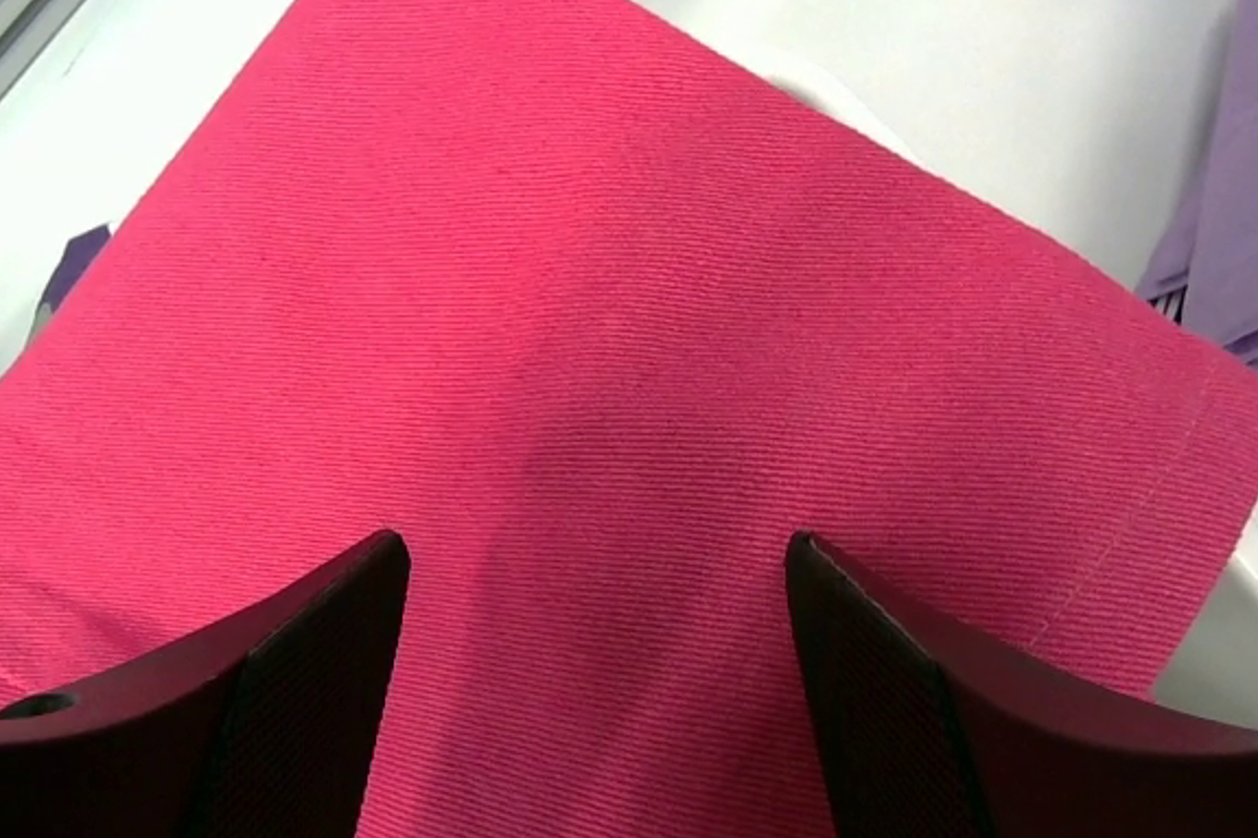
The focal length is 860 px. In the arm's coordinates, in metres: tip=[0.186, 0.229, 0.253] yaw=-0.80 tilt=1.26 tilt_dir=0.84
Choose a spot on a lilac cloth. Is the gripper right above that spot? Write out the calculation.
Lilac cloth: at (1224, 248)
Going straight down, the gripper lands at: (605, 554)
Offset right in the image ≈ 0.183 m
Offset up in the image ≈ 0.124 m
Image right, in the arm's axes = (cos(yaw), sin(yaw)) = (cos(-0.80), sin(-0.80)) = (0.697, -0.717)
Image up, in the arm's axes = (-sin(yaw), cos(yaw)) = (0.717, 0.697)
Move = offset right * image right + offset up * image up = 0.183 * (0.697, -0.717) + 0.124 * (0.717, 0.697) = (0.216, -0.045) m
Target = tip + move = (0.186, 0.229) + (0.216, -0.045) = (0.402, 0.184) m
Distance to move = sqrt(0.216^2 + (-0.045)^2) = 0.221 m
Lined up (within 0.02 m)? 0.221 >= 0.02, so no
